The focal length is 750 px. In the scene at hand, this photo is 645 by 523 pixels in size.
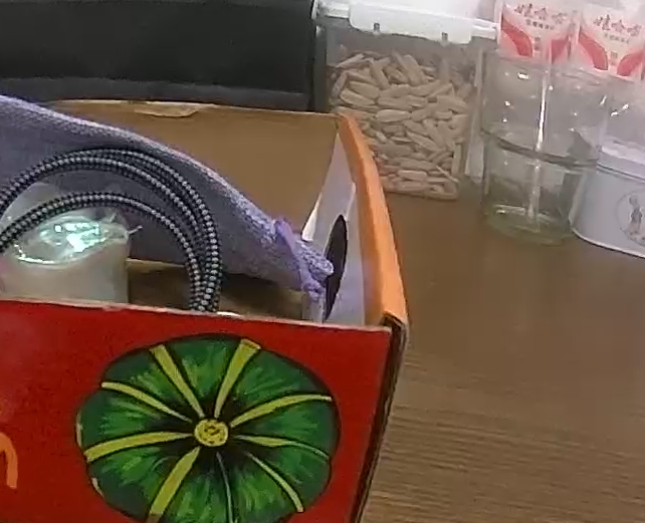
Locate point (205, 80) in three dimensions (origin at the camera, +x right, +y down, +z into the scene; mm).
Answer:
(-72, -121, 483)

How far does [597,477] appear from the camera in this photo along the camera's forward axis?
9.49 inches

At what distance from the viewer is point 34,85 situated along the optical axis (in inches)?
19.17

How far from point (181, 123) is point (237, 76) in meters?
0.132

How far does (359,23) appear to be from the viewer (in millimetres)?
459

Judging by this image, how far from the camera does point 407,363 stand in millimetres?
294

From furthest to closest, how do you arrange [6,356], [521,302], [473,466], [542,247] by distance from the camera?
[542,247] → [521,302] → [473,466] → [6,356]

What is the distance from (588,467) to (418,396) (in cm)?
6.8

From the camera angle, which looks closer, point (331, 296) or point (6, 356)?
point (6, 356)

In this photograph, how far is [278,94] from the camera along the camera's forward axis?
48.2cm

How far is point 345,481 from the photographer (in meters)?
0.168

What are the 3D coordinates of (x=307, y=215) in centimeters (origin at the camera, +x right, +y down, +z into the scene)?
(-0.7, -2.3, 38.0)

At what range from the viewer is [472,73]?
0.478 m

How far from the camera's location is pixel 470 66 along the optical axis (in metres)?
0.476

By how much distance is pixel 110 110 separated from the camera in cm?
35.5

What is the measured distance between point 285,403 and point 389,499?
0.073m

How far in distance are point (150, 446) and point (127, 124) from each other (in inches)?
9.14

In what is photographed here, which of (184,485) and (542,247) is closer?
(184,485)

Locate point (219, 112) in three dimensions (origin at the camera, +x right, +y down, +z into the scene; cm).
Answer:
(-4.7, -7.3, 35.9)

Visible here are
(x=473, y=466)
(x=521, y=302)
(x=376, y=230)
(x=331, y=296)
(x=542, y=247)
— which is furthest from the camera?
(x=542, y=247)

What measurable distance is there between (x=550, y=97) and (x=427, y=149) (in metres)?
0.094

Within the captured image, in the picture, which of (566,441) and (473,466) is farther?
(566,441)

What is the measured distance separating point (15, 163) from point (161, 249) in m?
0.064
